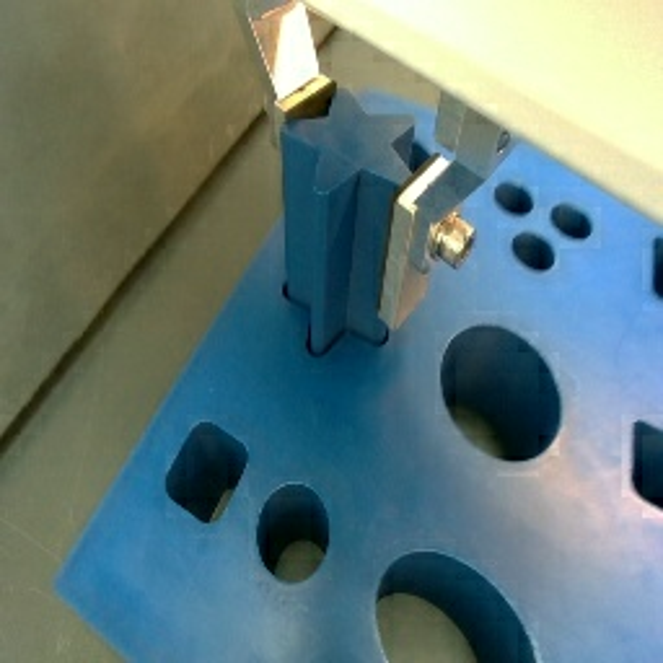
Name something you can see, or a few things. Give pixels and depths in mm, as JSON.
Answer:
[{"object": "wide blue block", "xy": [337, 441], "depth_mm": 136}]

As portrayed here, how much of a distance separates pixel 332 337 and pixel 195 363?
0.051m

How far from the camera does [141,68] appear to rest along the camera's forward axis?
226 millimetres

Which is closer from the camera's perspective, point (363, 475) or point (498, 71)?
point (498, 71)

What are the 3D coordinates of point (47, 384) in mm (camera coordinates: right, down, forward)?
(-139, 19, 203)

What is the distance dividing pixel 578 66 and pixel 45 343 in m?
0.224

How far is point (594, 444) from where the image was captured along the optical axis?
0.135 meters

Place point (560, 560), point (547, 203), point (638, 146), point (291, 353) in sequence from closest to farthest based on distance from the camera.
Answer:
point (638, 146)
point (560, 560)
point (291, 353)
point (547, 203)

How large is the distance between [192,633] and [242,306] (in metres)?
0.087

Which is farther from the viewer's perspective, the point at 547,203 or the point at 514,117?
the point at 547,203

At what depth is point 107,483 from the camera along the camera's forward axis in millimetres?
180

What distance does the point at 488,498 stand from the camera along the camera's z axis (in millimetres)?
127

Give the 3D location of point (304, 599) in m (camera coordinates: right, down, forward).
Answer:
(-0.005, 0.056, 0.114)

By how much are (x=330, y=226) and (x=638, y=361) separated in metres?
0.124

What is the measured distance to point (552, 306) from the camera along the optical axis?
161 mm

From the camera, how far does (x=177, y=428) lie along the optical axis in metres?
0.138

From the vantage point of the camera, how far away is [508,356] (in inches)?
6.35

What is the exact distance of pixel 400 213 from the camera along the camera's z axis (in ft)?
0.349
